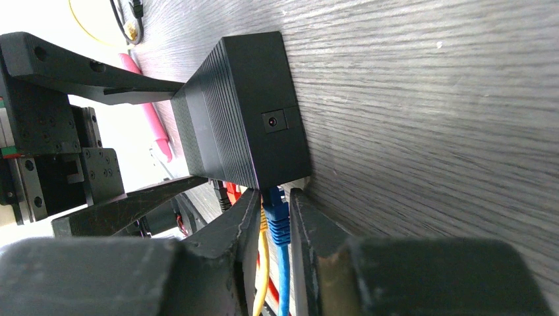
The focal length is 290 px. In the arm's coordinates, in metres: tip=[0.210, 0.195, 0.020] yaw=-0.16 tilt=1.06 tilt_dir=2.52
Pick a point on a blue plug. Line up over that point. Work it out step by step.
Blue plug: at (277, 223)
Going straight down, the gripper lands at: (293, 184)
Offset right in the picture ≈ 0.014 m (measured parallel to the ground, though from here the point appears left of the landing spot)
Offset up in the picture ≈ -0.008 m
Picture right, in the arm's axes = (cos(yaw), sin(yaw)) = (cos(-0.16), sin(-0.16)) = (0.987, -0.159)
Picture up, in the arm's axes = (-sin(yaw), cos(yaw)) = (0.159, 0.987)
Move = offset right × picture right + offset up × picture up = 0.014 × (0.987, -0.159) + (-0.008) × (0.159, 0.987) = (0.013, -0.010) m
New position = tip + move = (0.210, 0.195) + (0.013, -0.010) = (0.223, 0.185) m
Length of the move = √(0.013² + (-0.010)²) = 0.016 m
Lined up to begin with (within 0.02 m)? 0.016 < 0.02, so yes
